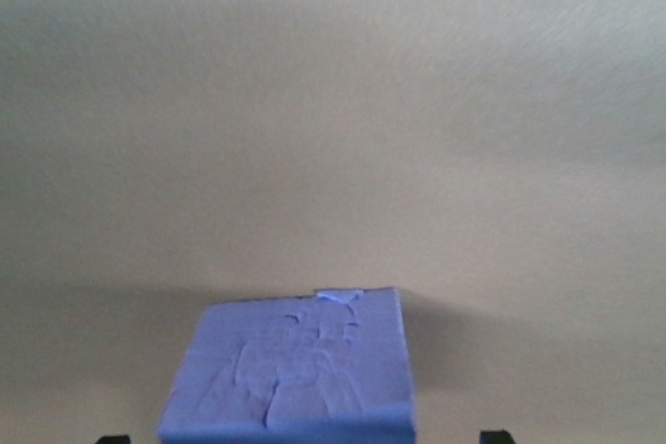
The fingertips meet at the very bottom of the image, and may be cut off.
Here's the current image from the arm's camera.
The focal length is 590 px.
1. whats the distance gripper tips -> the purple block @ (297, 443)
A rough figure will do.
0.03 m
